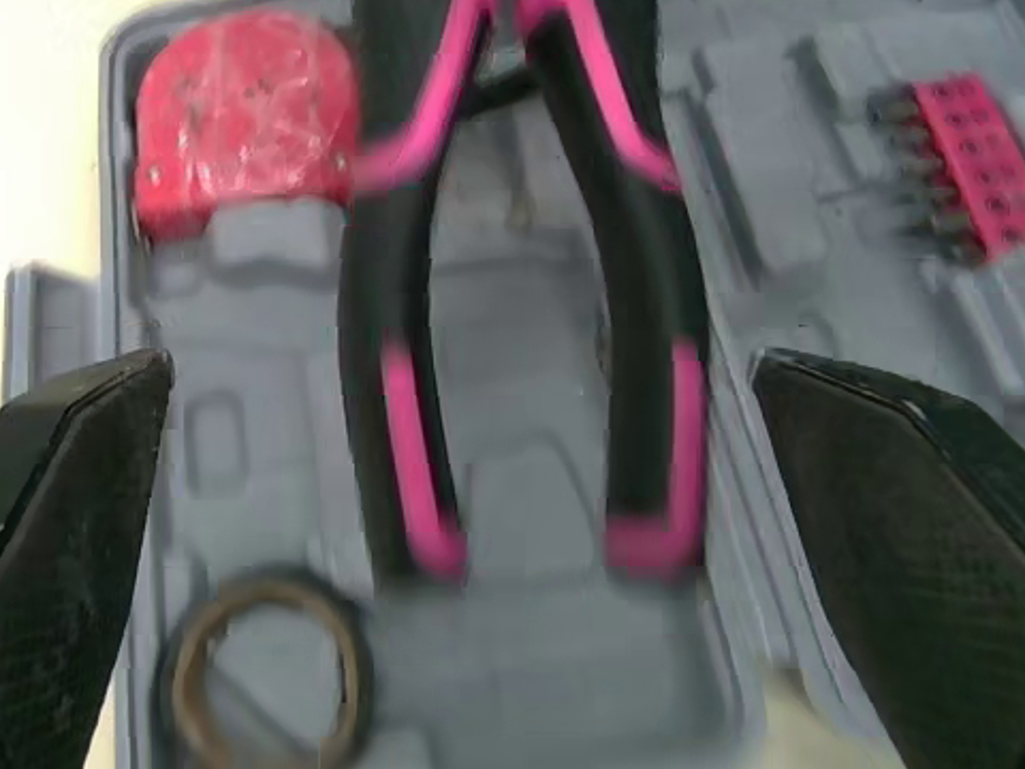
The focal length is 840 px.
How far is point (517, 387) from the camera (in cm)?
18.9
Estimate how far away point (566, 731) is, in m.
0.16
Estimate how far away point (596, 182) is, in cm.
12.1
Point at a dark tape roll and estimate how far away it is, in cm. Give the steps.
Location: (325, 767)
Edges: (161, 684), (372, 684)
Size in the image = 372 − 161 = 211 px
Actual size ≈ 4.4 cm
Distance = focal length × actual size ÷ size in the image = 840 × 4.4 ÷ 211 = 17.5 cm
